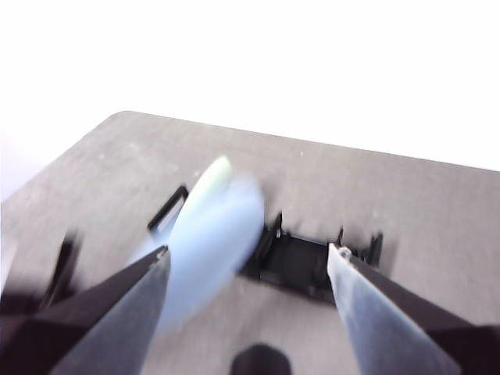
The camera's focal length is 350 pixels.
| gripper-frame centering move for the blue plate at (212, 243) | left by 55 millimetres; down by 158 millimetres |
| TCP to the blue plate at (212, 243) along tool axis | 276 millimetres |
